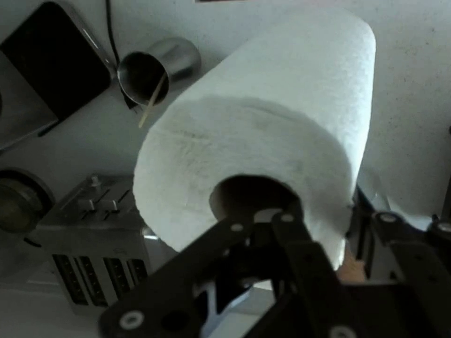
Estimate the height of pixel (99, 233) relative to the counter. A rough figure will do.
It's 19 cm up.
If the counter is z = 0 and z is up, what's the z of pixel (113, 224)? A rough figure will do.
Its height is 18 cm.
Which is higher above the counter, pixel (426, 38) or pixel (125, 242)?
Pixel (125, 242) is higher.
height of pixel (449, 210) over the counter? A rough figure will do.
It's 8 cm up.
